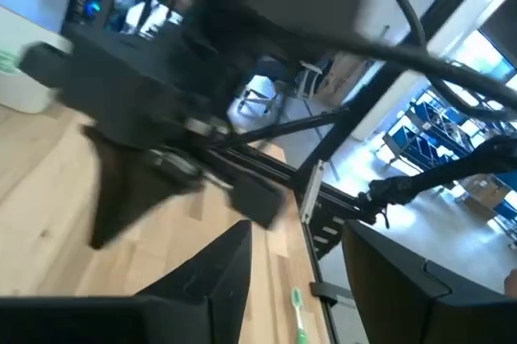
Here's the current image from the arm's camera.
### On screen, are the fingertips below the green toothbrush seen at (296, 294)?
No.

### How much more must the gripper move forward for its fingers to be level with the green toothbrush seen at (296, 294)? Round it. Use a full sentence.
Along the gripper's pointing direction, the green toothbrush seen at (296, 294) lies ahead of the fingertips by 13 inches.

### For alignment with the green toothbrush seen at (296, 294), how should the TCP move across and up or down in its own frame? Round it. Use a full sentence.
The alignment correction needed for the green toothbrush seen at (296, 294) in gripper coordinates is 1 inch right and 12 inches down.

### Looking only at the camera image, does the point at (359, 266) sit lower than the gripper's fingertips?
Yes.

